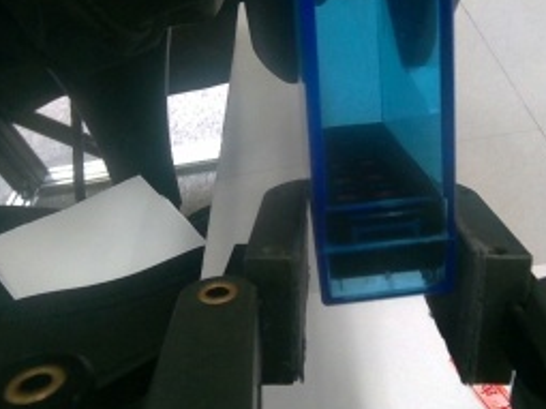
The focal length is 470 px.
### So how far away from us is the surface at <1, 170> in this picture?
The estimated depth of the surface at <1, 170> from the camera is 129.5 centimetres.

### Is the surface at <63, 180> further away from the camera than the surface at <52, 9>?
Yes.

### Check the photo: how much farther is the surface at <538, 150> than the surface at <277, 360>?
From the viewpoint, the surface at <538, 150> is farther than the surface at <277, 360> by approximately 17.0 centimetres.

### Which of the surface at <335, 397> and the surface at <433, 225> is the camera farther from?
In this photo, of the surface at <335, 397> and the surface at <433, 225>, the more distant one is the surface at <335, 397>.

### how far is the surface at <433, 225> from the surface at <538, 150> in real life
The surface at <433, 225> lies at a distance from the surface at <538, 150> of about 21.1 centimetres.

